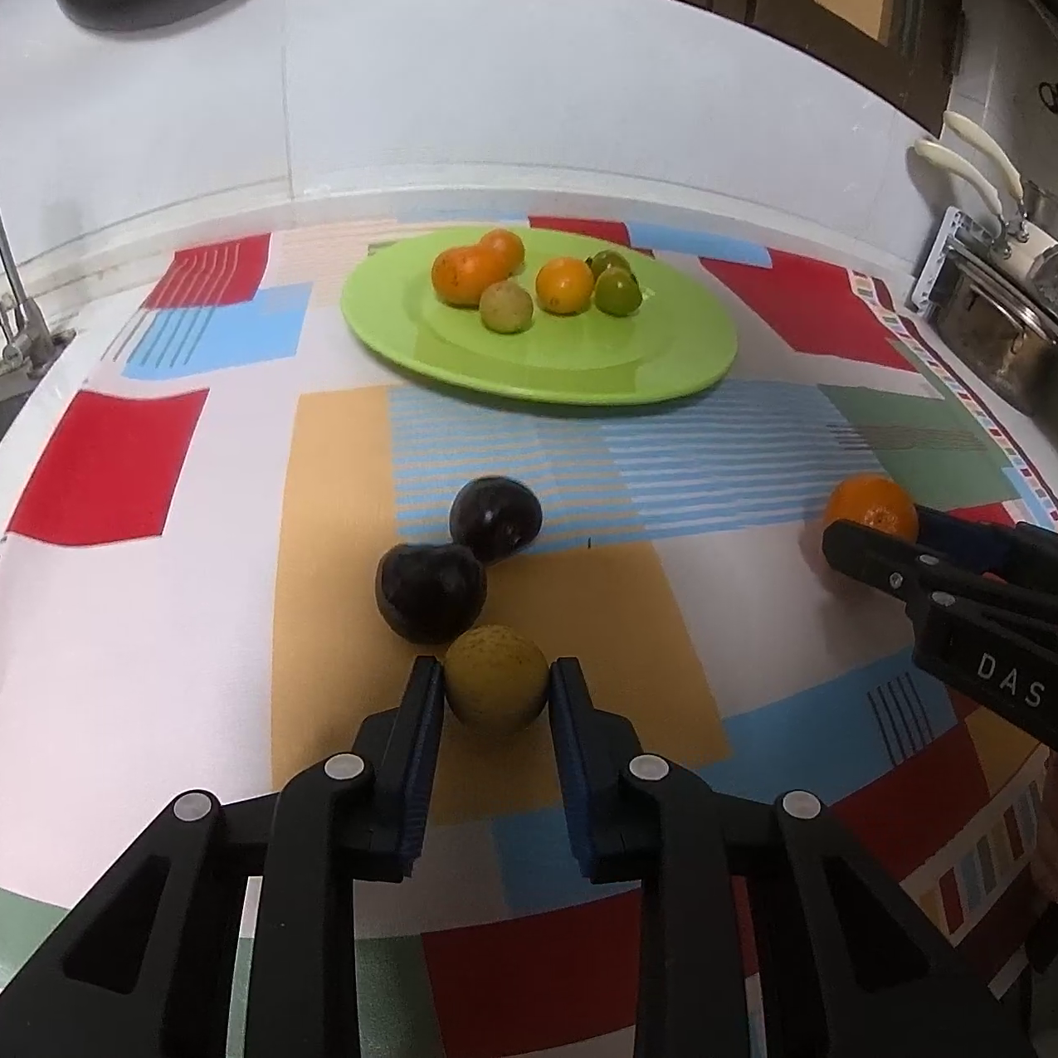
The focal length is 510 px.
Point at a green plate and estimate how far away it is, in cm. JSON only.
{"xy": [584, 368], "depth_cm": 23.1}
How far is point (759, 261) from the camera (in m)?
0.38
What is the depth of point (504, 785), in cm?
12.1
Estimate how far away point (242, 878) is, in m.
0.06
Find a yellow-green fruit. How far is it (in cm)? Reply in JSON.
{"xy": [496, 679], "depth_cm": 11.0}
